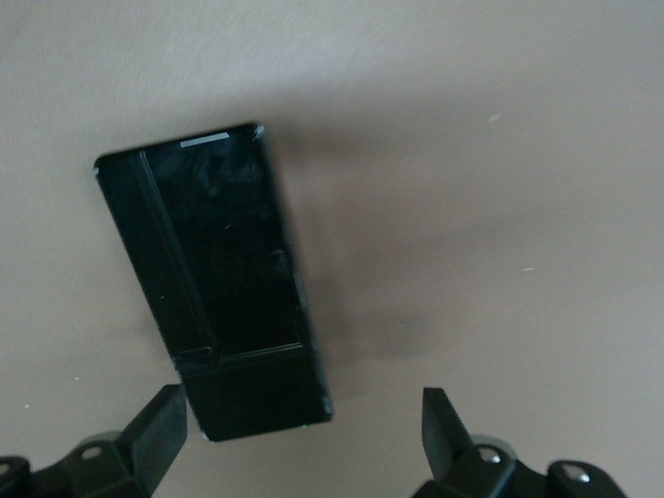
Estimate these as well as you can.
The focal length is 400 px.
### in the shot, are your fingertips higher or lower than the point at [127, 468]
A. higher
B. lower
A

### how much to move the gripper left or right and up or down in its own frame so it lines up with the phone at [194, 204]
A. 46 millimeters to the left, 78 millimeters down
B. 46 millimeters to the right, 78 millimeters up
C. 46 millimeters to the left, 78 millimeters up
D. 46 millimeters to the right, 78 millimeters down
C

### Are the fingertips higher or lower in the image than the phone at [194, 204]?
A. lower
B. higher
A

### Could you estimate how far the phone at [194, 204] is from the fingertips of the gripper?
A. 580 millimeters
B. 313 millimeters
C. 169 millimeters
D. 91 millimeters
D

